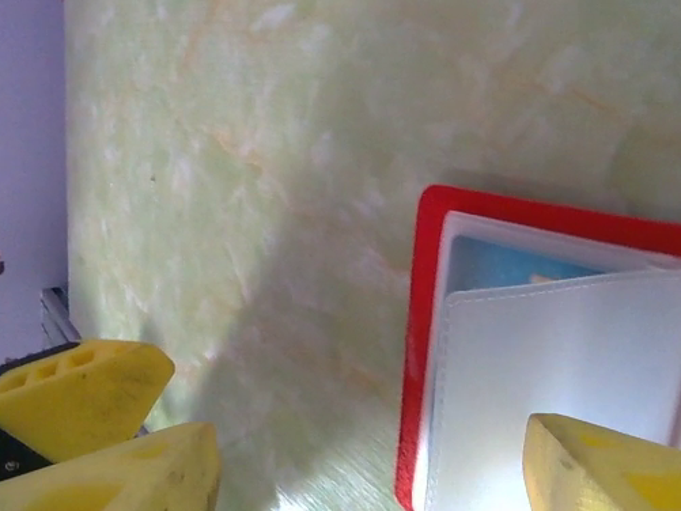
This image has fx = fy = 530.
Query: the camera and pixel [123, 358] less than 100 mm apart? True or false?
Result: false
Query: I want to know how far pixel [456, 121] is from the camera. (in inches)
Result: roughly 5.9 in
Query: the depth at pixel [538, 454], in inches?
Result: roughly 3.4 in
